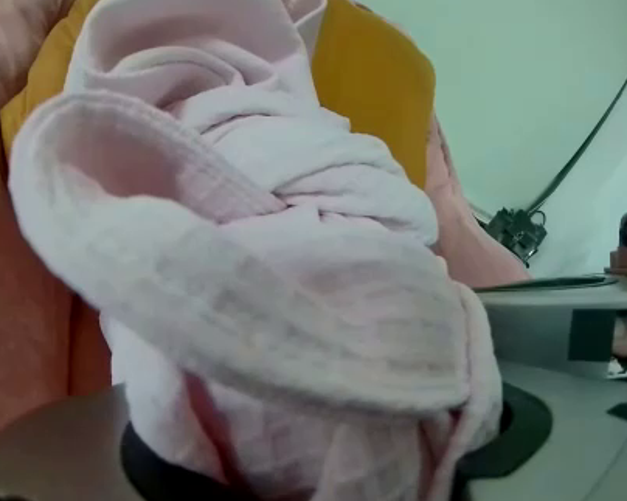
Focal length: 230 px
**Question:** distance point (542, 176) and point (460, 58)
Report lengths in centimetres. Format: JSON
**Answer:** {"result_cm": 89.1}

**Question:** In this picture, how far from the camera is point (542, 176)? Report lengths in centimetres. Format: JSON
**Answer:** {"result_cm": 94.2}

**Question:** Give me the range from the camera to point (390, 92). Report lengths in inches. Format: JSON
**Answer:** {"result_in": 9.5}

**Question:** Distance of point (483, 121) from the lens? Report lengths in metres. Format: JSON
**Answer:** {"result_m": 0.778}

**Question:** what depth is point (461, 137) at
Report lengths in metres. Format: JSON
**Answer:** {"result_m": 0.840}

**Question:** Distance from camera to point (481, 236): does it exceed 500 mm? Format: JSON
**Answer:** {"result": false}

